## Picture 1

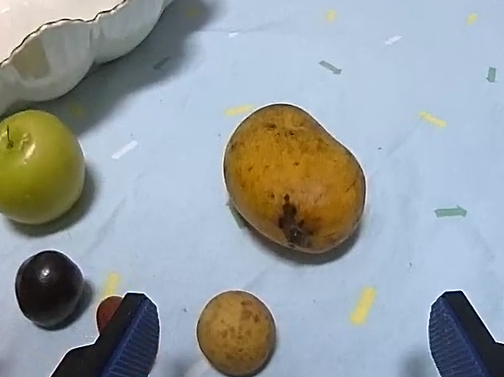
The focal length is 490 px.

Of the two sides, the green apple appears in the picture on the left.
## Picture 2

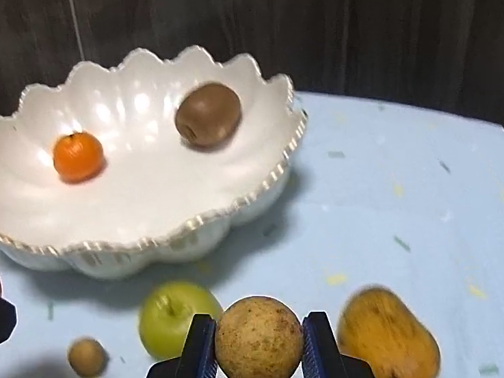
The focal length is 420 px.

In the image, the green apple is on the left.
